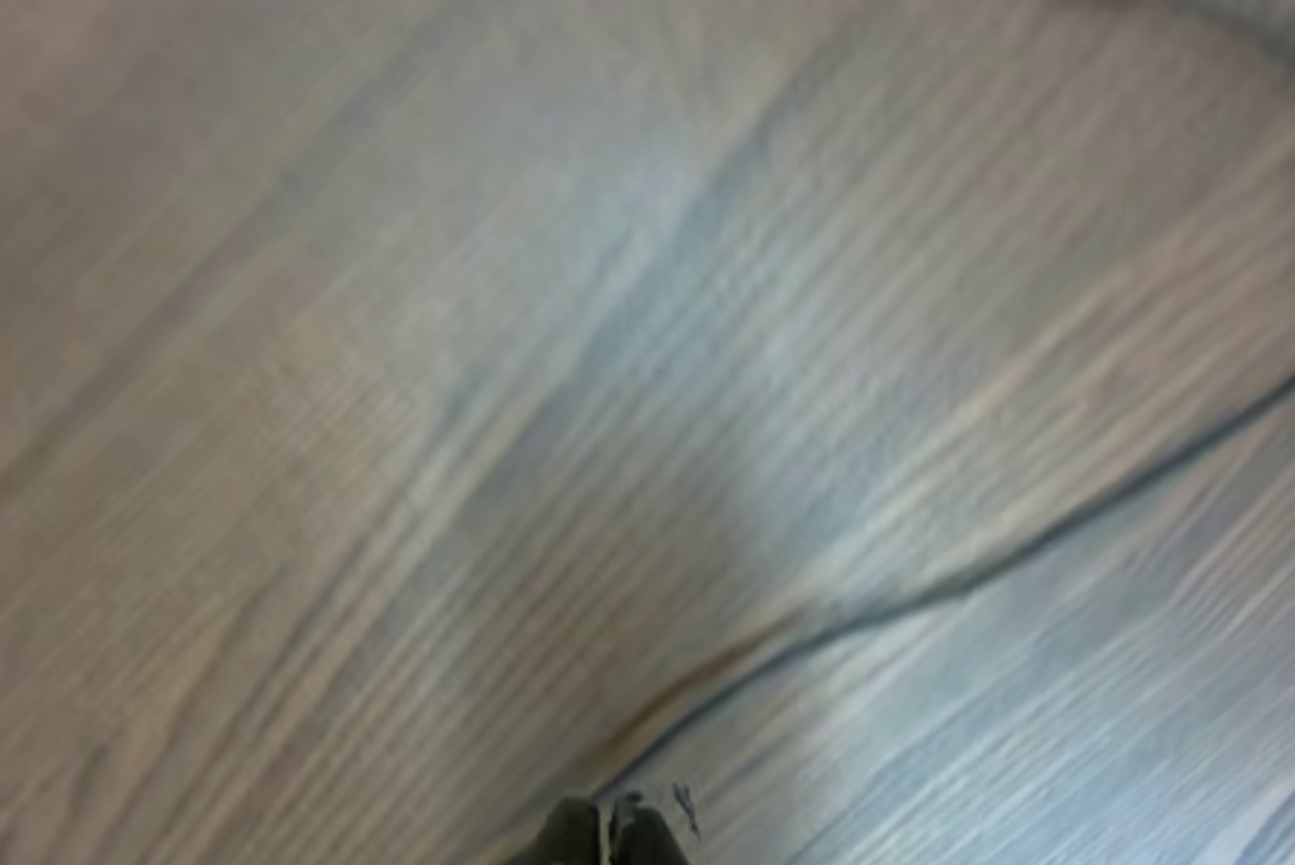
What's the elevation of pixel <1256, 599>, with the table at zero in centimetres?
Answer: 0.0 cm
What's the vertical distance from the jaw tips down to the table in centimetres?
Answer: 22.0 cm
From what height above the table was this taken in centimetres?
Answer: 31.2 cm
